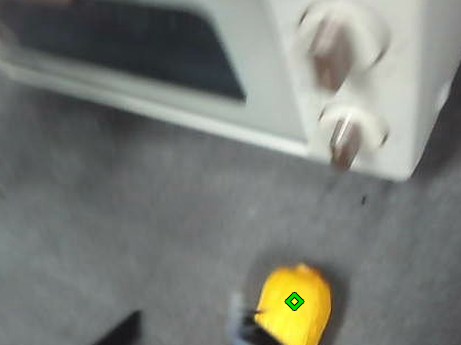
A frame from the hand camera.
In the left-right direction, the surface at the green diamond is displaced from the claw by 6.2 cm to the right.
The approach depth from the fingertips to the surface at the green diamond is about 14.6 cm.
